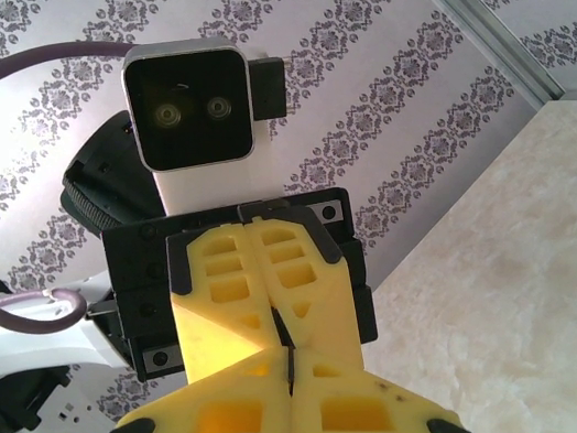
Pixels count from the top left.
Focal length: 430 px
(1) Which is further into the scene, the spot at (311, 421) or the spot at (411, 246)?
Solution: spot at (411, 246)
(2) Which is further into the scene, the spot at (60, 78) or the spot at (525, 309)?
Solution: spot at (60, 78)
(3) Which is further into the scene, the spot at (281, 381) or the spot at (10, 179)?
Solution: spot at (10, 179)
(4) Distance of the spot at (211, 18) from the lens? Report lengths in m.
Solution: 0.686
